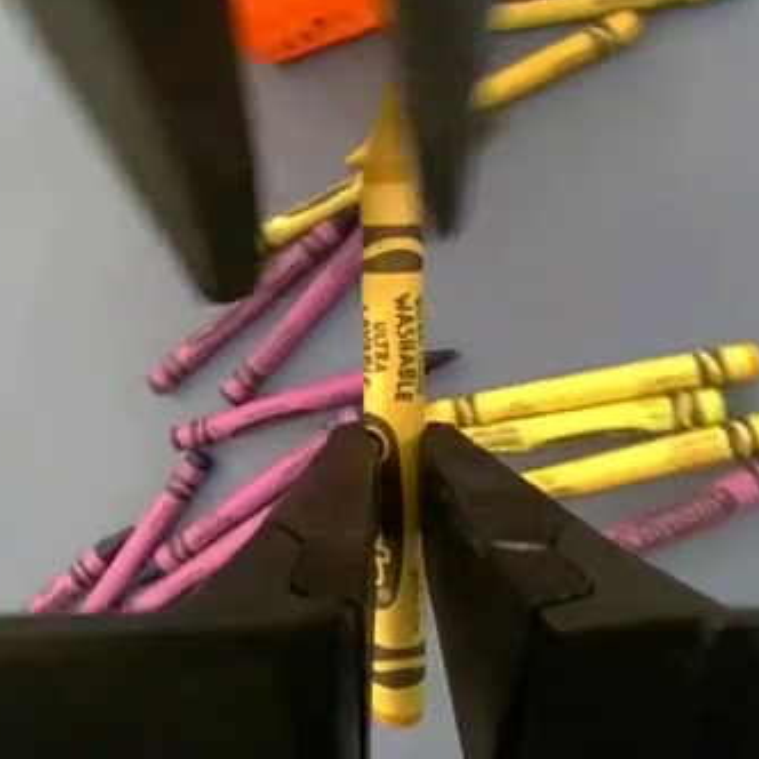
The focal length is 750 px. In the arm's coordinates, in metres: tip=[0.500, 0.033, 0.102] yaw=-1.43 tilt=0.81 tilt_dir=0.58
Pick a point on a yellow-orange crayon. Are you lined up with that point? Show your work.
Yellow-orange crayon: pixel (389, 179)
Going straight down, the gripper lands at: (515, 535)
Offset right in the image ≈ 0.008 m (measured parallel to the ground, though from here the point appears left of the landing spot)
Offset up in the image ≈ 0.034 m
Image right, in the arm's axes = (cos(yaw), sin(yaw)) = (cos(-1.43), sin(-1.43)) = (0.140, -0.990)
Image up, in the arm's axes = (-sin(yaw), cos(yaw)) = (0.990, 0.140)
Move = offset right × image right + offset up × image up = 0.008 × (0.140, -0.990) + 0.034 × (0.990, 0.140) = (0.035, -0.003) m
Goal = tip + move = (0.500, 0.033) + (0.035, -0.003) = (0.535, 0.030) m
Length of the move = √(0.035² + (-0.003)²) = 0.035 m
Lined up (within 0.02 m)? 0.035 ≥ 0.02, so no
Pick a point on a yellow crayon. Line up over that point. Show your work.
Yellow crayon: pixel (684, 451)
Going straight down, the gripper lands at: (515, 535)
Offset right in the image ≈ 0.042 m
Offset up in the image ≈ 0.017 m
Image right, in the arm's axes = (cos(yaw), sin(yaw)) = (cos(-1.43), sin(-1.43)) = (0.140, -0.990)
Image up, in the arm's axes = (-sin(yaw), cos(yaw)) = (0.990, 0.140)
Move = offset right × image right + offset up × image up = 0.042 × (0.140, -0.990) + 0.017 × (0.990, 0.140) = (0.023, -0.039) m
Goal = tip + move = (0.500, 0.033) + (0.023, -0.039) = (0.523, -0.006) m
Length of the move = √(0.023² + (-0.039)²) = 0.045 m
Lined up to begin with (within 0.02 m)? 0.045 ≥ 0.02, so no
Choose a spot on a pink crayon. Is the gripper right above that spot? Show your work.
Pink crayon: pixel (293, 264)
Going straight down, the gripper lands at: (515, 535)
Offset right in the image ≈ -0.059 m
Offset up in the image ≈ 0.084 m
Image right, in the arm's axes = (cos(yaw), sin(yaw)) = (cos(-1.43), sin(-1.43)) = (0.140, -0.990)
Image up, in the arm's axes = (-sin(yaw), cos(yaw)) = (0.990, 0.140)
Move = offset right × image right + offset up × image up = -0.059 × (0.140, -0.990) + 0.084 × (0.990, 0.140) = (0.075, 0.070) m
Goal = tip + move = (0.500, 0.033) + (0.075, 0.070) = (0.575, 0.103) m
Length of the move = √(0.075² + 0.070²) = 0.103 m
Lined up (within 0.02 m)? 0.103 ≥ 0.02, so no
